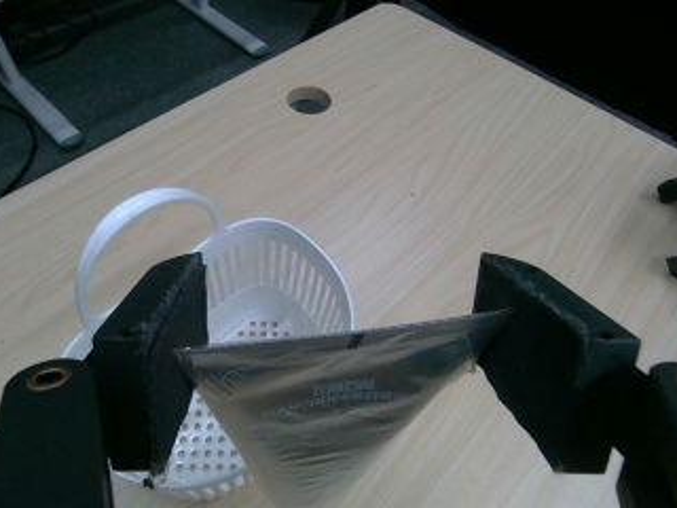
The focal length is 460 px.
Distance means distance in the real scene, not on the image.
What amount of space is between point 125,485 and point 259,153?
1.024 ft

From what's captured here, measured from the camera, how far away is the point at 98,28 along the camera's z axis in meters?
1.69

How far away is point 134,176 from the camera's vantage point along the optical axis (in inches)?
16.71

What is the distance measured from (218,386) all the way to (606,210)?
0.49 meters

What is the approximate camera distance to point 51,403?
2.28 inches

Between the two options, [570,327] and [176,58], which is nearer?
[570,327]

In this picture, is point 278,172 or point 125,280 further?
point 278,172

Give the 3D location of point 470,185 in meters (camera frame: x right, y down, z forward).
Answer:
(0.130, -0.068, 0.469)

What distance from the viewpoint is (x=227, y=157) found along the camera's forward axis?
0.45m

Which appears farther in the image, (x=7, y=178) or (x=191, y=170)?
(x=7, y=178)

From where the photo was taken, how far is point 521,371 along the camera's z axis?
0.09m

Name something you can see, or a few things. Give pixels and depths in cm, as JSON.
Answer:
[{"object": "white slotted basket", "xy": [276, 276], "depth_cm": 32.2}, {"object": "silvery foil pouch", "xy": [328, 407], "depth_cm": 8.3}]

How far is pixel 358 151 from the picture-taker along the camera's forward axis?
1.570 feet

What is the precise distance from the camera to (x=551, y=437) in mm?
78

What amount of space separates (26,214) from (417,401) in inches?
16.51

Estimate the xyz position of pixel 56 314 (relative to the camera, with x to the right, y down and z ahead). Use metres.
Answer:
(-0.218, 0.047, 0.337)

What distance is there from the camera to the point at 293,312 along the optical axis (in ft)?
1.12

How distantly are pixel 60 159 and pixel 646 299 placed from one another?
145.5 centimetres
